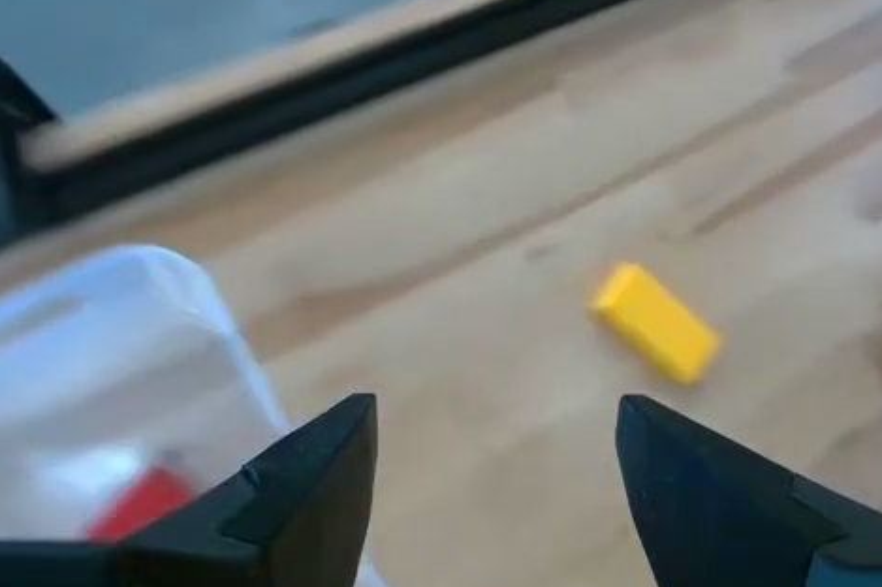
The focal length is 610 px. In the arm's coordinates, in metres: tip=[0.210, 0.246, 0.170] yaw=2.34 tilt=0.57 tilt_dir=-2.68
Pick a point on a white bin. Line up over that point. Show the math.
White bin: pixel (91, 379)
Where the gripper would land: (400, 435)
Error right in the image ~ -0.137 m
Error up in the image ~ 0.024 m
Image right, in the arm's axes = (cos(yaw), sin(yaw)) = (cos(2.34), sin(2.34)) = (-0.696, 0.718)
Image up, in the arm's axes = (-sin(yaw), cos(yaw)) = (-0.718, -0.696)
Move = error right * image right + error up * image up = -0.137 * (-0.696, 0.718) + 0.024 * (-0.718, -0.696) = (0.078, -0.115) m
Target = tip + move = (0.210, 0.246) + (0.078, -0.115) = (0.288, 0.131) m
Length of the move = sqrt(0.078**2 + (-0.115)**2) = 0.139 m
Already lined up (within 0.02 m)? 0.139 >= 0.02, so no
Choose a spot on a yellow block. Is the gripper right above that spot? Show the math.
Yellow block: pixel (638, 305)
Where the gripper would land: (400, 435)
Error right in the image ~ 0.119 m
Error up in the image ~ 0.064 m
Image right, in the arm's axes = (cos(yaw), sin(yaw)) = (cos(2.34), sin(2.34)) = (-0.696, 0.718)
Image up, in the arm's axes = (-sin(yaw), cos(yaw)) = (-0.718, -0.696)
Move = error right * image right + error up * image up = 0.119 * (-0.696, 0.718) + 0.064 * (-0.718, -0.696) = (-0.129, 0.041) m
Target = tip + move = (0.210, 0.246) + (-0.129, 0.041) = (0.081, 0.287) m
Length of the move = sqrt((-0.129)**2 + 0.041**2) = 0.135 m
Lined up (within 0.02 m)? 0.135 >= 0.02, so no
